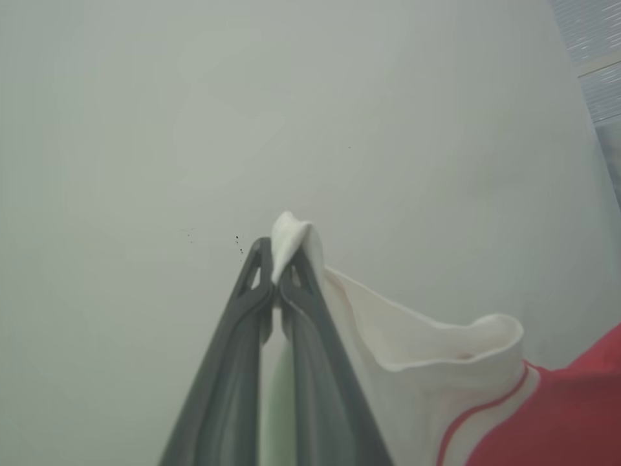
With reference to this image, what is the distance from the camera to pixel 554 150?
82.7 cm

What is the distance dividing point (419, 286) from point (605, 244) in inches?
23.99

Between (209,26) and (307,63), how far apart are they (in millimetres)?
208

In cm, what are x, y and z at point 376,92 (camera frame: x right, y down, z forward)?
(14.8, -31.4, 70.6)

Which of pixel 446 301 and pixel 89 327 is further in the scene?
pixel 446 301

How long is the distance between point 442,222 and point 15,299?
83.2cm

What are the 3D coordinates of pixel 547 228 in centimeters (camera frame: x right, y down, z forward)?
(60.5, -1.3, 83.4)

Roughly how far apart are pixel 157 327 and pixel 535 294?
856 mm

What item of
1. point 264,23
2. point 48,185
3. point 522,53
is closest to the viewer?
point 48,185

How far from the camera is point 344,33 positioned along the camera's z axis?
681mm

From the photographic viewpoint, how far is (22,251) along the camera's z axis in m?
0.488

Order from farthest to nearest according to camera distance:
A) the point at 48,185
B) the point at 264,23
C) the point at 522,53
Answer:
the point at 522,53
the point at 264,23
the point at 48,185

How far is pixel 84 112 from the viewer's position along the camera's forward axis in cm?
52.6

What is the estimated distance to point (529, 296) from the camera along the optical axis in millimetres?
792

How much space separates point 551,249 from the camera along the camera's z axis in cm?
83.0

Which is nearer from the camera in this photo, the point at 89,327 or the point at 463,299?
the point at 89,327

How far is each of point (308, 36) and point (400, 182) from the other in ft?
1.214

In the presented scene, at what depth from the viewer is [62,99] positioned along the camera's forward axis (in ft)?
1.696

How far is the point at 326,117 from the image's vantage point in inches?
26.48

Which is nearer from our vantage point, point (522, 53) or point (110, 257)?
point (110, 257)

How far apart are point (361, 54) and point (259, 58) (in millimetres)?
232

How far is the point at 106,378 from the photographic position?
51.4 centimetres

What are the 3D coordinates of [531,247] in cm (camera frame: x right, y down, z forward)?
(54.7, 3.5, 81.1)
